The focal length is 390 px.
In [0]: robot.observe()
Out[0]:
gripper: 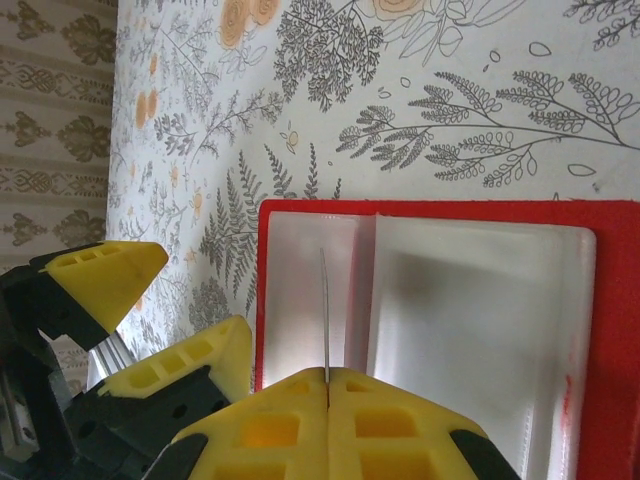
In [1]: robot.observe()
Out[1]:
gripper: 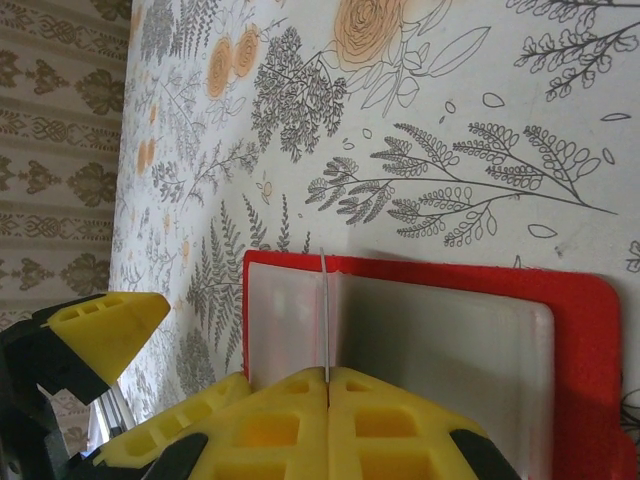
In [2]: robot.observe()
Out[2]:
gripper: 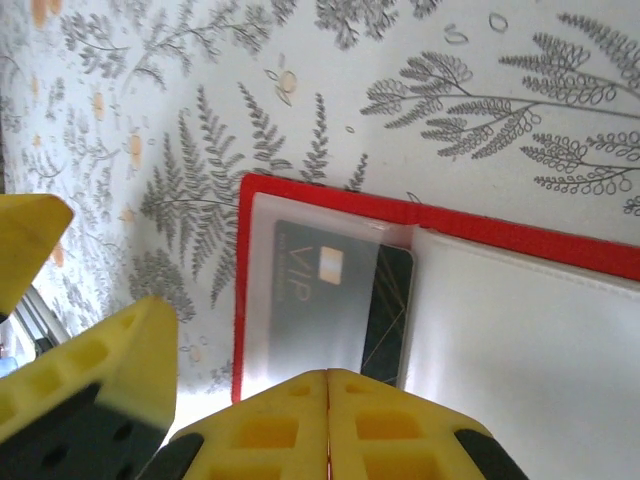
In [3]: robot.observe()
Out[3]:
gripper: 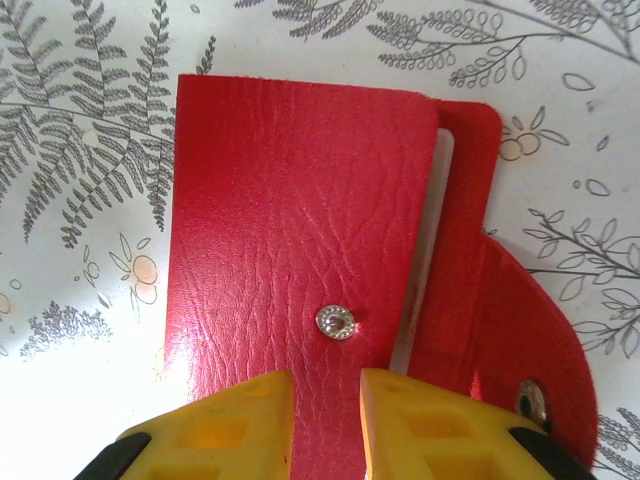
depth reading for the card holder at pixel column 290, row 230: 97 millimetres
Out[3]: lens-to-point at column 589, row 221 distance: 88 millimetres
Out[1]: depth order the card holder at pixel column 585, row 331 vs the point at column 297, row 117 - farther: the point at column 297, row 117
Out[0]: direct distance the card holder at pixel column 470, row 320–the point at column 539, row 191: 42 millimetres
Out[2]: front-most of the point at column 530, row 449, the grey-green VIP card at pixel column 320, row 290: the point at column 530, row 449
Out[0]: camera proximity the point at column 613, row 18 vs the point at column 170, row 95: the point at column 613, row 18
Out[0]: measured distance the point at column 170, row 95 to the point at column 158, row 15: 98 millimetres
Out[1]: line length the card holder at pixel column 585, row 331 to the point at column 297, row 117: 140 millimetres
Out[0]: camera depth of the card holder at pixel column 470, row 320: 116 millimetres
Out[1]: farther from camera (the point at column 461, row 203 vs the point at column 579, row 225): the point at column 461, row 203
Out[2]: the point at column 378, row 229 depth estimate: 113 millimetres
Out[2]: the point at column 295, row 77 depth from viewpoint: 138 millimetres
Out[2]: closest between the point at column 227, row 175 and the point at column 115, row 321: the point at column 115, row 321
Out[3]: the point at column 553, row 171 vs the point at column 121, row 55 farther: the point at column 121, row 55
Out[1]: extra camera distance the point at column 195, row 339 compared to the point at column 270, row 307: 100 millimetres
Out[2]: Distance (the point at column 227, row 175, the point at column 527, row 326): 128 millimetres
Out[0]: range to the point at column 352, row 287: 152 millimetres
